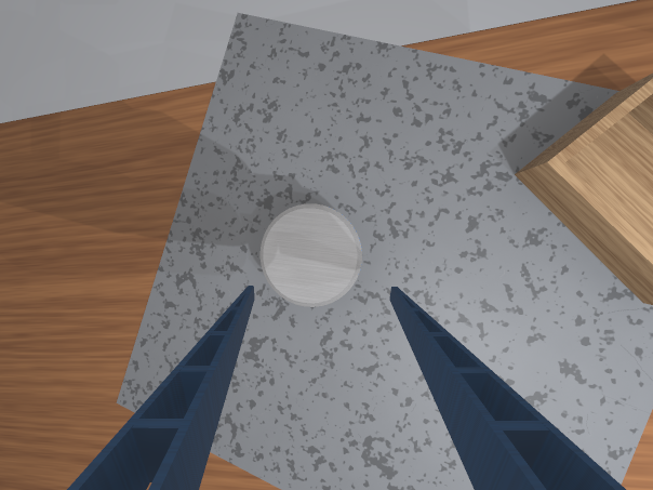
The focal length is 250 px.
Would moving the gripper 2.1 centimetres in its pointing direction leave it still before the can at pixel column 310, row 255? Write 1 for yes and 0 for no.
1

Would moving the gripper 4 centimetres in its pointing direction leave it still before the surface at column 613, row 62? Write 1 for yes and 0 for no.
1

Would moving the gripper 4 centimetres in its pointing direction leave it still before the surface at column 409, row 169? Write 1 for yes and 0 for no.
1

Would moving the gripper 22 centimetres in its pointing direction leave it still before the surface at column 164, row 269? Write 1 for yes and 0 for no.
0

Is the surface at column 409, row 169 sitting left or right of the fingertips?
Right

Would the gripper have to move left or right to meet the surface at column 613, row 62?
Right

Tell me whether the surface at column 164, row 269 sits left of the fingers. Write 1 for yes and 0 for no.
1

